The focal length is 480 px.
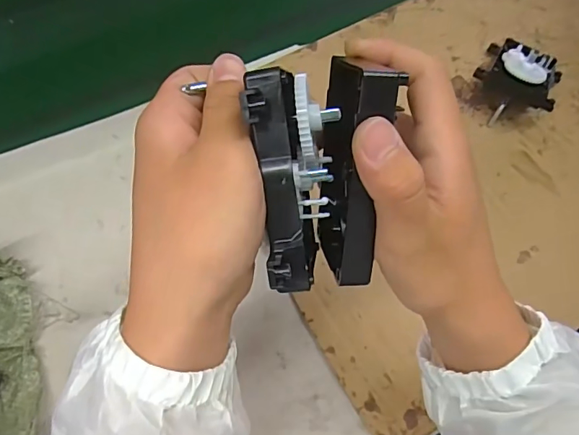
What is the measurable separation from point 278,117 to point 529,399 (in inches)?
7.45

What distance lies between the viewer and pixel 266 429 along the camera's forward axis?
0.378 metres

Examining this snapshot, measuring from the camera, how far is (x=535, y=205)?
1.562 ft

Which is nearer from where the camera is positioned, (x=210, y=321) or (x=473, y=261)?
(x=210, y=321)

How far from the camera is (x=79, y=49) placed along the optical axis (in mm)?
538

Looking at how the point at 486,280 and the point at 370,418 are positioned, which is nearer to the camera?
the point at 486,280

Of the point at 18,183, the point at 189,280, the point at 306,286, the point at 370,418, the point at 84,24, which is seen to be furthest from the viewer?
the point at 84,24

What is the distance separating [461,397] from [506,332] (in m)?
0.046

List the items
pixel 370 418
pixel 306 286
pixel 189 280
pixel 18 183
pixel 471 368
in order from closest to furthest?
pixel 189 280
pixel 306 286
pixel 471 368
pixel 370 418
pixel 18 183

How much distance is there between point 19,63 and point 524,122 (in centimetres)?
56.0

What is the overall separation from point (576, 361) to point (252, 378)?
0.238m

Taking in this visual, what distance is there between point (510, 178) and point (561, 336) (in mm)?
265

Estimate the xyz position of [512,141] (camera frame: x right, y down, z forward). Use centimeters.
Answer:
(23.8, -8.0, 50.9)

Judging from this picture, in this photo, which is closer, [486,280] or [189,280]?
[189,280]

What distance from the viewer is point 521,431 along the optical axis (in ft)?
0.799

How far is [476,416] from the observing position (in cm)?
25.0

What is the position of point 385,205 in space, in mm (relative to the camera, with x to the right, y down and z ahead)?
(40, -5, 198)

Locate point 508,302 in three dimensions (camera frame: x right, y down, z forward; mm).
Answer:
(114, 44, 249)

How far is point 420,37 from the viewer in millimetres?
566

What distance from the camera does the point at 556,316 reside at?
16.51 inches

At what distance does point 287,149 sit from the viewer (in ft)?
0.680

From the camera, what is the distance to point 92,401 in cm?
20.2

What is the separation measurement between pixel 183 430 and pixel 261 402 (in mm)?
192
